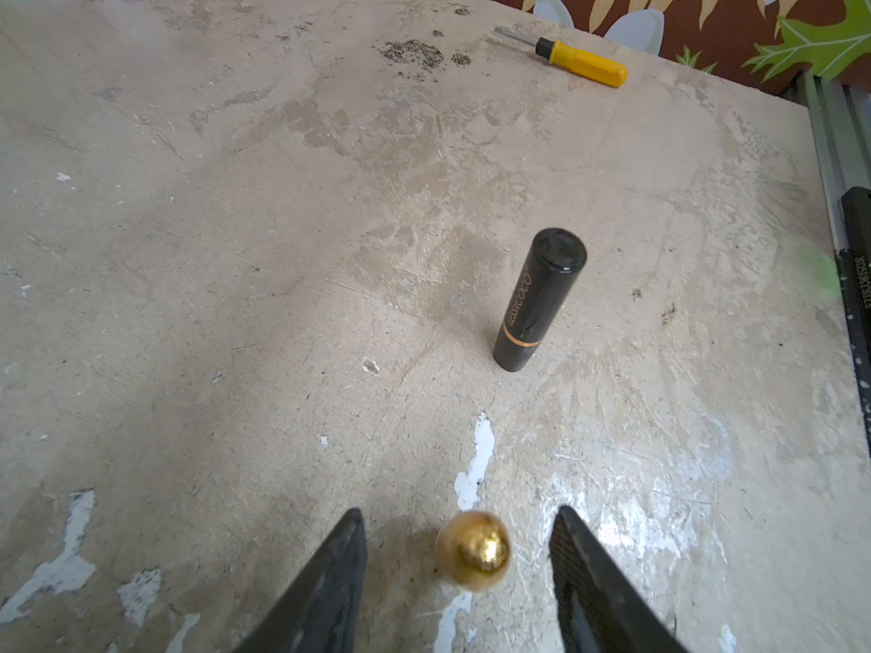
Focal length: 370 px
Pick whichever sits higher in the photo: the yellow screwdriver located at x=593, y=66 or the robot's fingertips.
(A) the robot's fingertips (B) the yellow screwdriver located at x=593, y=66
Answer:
(B) the yellow screwdriver located at x=593, y=66
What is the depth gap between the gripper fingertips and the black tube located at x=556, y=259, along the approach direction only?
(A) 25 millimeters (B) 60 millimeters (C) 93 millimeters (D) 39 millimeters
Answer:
(B) 60 millimeters
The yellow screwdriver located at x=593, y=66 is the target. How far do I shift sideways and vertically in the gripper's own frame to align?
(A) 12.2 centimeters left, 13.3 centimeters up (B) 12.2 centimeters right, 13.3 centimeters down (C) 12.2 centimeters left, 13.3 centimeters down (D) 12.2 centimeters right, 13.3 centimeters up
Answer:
(D) 12.2 centimeters right, 13.3 centimeters up
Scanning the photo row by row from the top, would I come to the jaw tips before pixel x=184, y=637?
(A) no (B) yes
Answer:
(B) yes
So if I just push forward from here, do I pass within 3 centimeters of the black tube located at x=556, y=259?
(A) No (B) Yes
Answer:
(A) No
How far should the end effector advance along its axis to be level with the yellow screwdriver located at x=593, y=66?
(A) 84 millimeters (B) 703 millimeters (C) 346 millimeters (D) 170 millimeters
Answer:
(C) 346 millimeters
